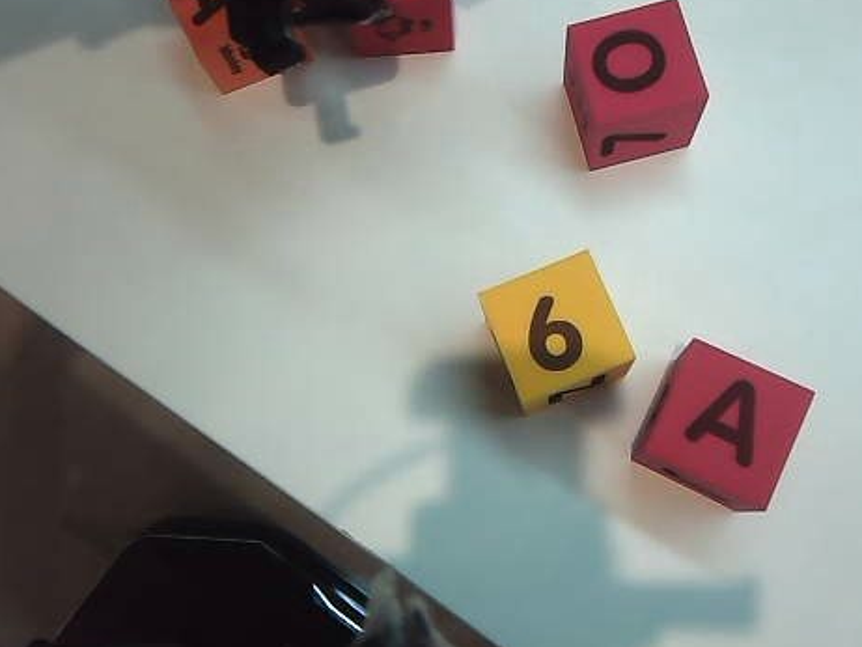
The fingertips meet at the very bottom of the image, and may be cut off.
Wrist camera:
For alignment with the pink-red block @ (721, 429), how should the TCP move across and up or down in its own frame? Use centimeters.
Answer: 9.8 cm to the right, then 13.5 cm down
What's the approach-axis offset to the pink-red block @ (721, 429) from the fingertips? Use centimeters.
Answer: 19.5 cm
